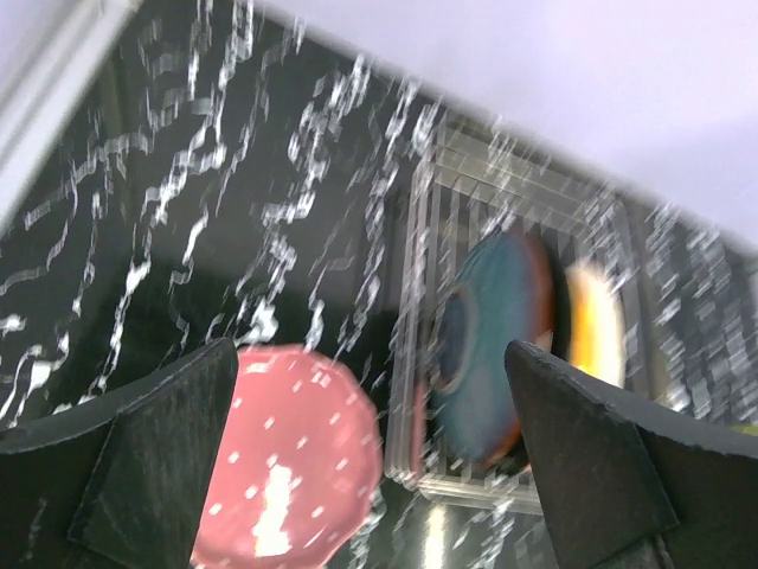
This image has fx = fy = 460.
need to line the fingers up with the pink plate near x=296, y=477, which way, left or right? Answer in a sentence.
In this image, the pink plate near x=296, y=477 sits on the gripper's left.
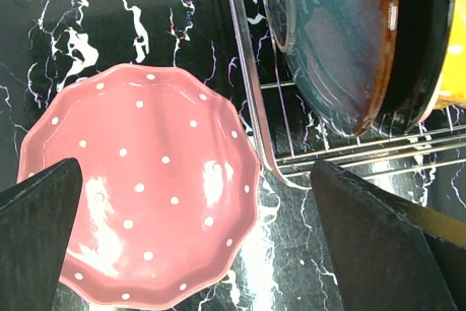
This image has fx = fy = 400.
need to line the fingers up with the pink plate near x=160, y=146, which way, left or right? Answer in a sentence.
In this image, the pink plate near x=160, y=146 sits on the gripper's left.
